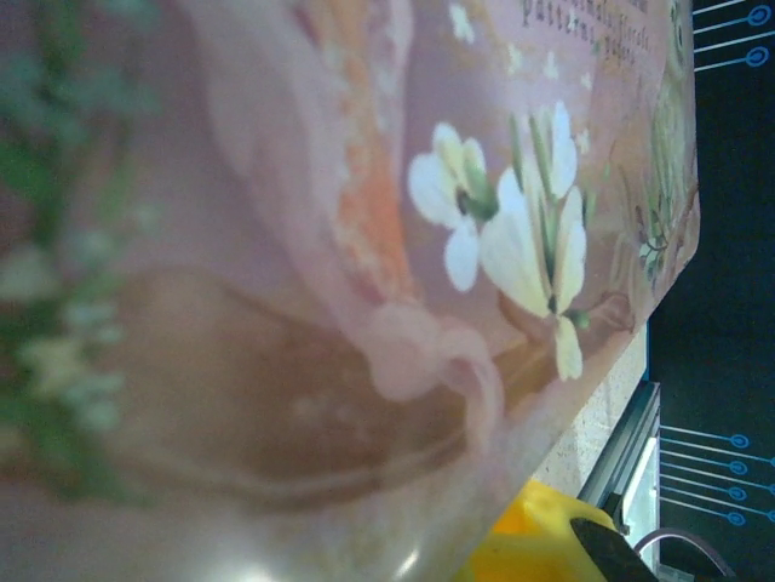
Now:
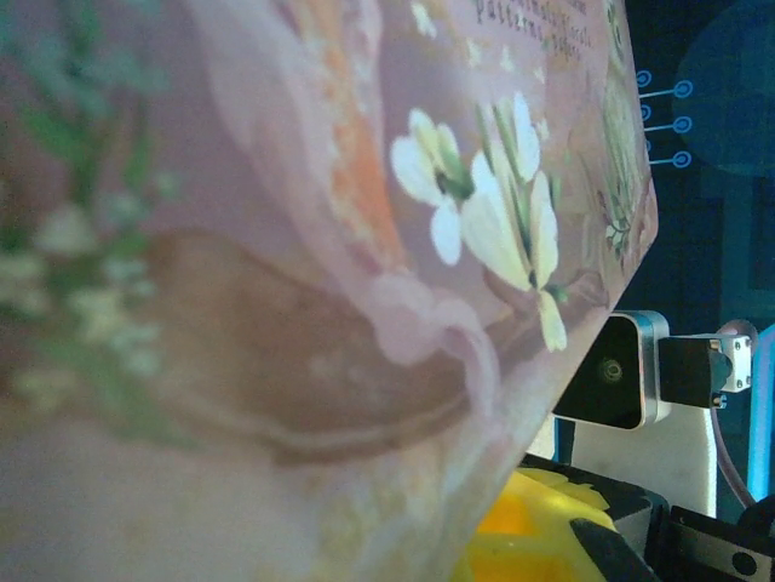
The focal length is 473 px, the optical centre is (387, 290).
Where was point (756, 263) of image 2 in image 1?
out of view
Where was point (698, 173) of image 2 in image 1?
out of view
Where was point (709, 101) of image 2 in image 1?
out of view
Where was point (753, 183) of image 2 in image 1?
out of view
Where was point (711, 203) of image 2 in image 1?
out of view
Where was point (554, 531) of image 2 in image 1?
on the gripper
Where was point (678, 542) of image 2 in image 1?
out of view
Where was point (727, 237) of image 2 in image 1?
out of view
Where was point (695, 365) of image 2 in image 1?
out of view
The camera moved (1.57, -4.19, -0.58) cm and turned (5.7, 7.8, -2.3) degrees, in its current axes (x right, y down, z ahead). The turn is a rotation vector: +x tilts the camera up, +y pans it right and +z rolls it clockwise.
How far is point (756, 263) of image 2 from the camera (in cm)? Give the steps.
In image 1: out of view, so can't triangulate
Estimated depth: about 49.4 cm
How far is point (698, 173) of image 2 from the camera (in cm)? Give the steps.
In image 1: out of view, so can't triangulate
Estimated depth: about 50.7 cm
